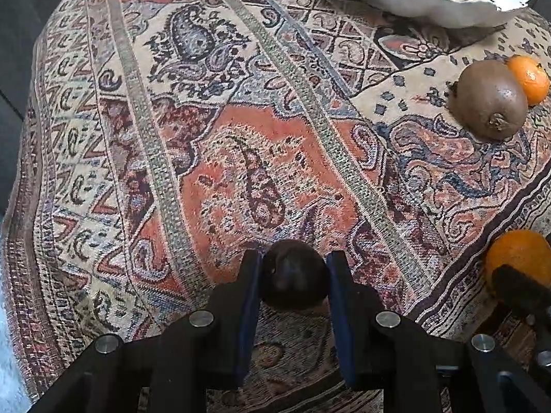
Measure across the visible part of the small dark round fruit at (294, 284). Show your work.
Real size ≈ 2.6 cm
Edge pixels: (294, 311), (296, 240)
Apparent size = sqrt((296 - 294)^2 + (311 - 240)^2) = 71 px
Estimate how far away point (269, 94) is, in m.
0.20
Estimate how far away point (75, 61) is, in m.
0.20
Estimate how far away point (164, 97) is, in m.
0.20
